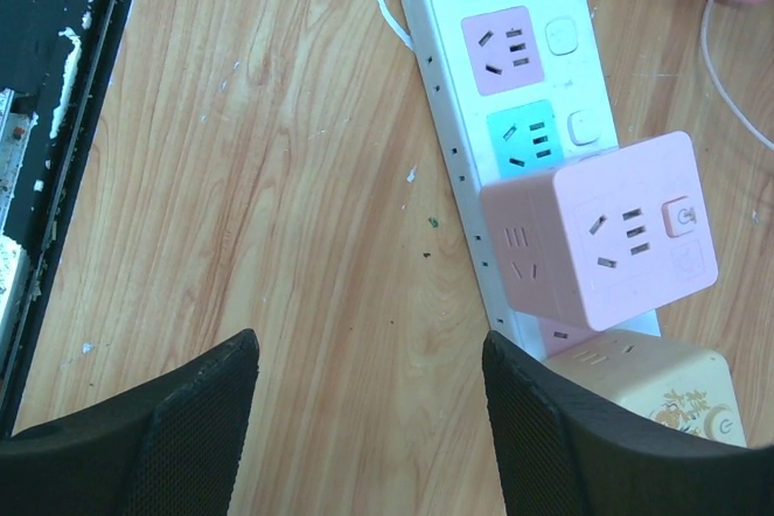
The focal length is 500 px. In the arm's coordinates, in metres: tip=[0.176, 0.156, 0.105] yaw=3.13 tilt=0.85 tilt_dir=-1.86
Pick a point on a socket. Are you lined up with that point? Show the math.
Socket: pixel (501, 46)
Where the gripper would land if lowered straight down: (317, 306)
Gap right in the image ≈ 0.077 m
Gap up in the image ≈ 0.117 m
Image right, in the arm's axes = (cos(yaw), sin(yaw)) = (cos(3.13), sin(3.13)) = (-1.000, 0.012)
Image up, in the arm's axes = (-sin(yaw), cos(yaw)) = (-0.012, -1.000)
Move = gap right × image right + gap up × image up = 0.077 × (-1.000, 0.012) + 0.117 × (-0.012, -1.000) = (-0.078, -0.116) m
New position = tip + move = (0.176, 0.156) + (-0.078, -0.116) = (0.098, 0.040) m
Length of the move = √((-0.078)² + (-0.116)²) = 0.140 m
Lined up (within 0.02 m)? 0.140 ≥ 0.02, so no
